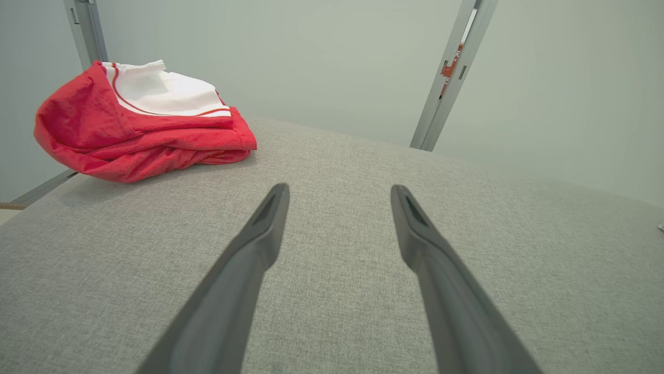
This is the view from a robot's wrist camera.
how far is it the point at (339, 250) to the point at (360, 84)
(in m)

0.579 m

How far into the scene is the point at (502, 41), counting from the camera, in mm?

609 mm

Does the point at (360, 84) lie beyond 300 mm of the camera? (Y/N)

Y

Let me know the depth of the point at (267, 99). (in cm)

75.7 cm

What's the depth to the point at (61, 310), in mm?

162 mm

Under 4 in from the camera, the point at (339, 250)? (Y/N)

N

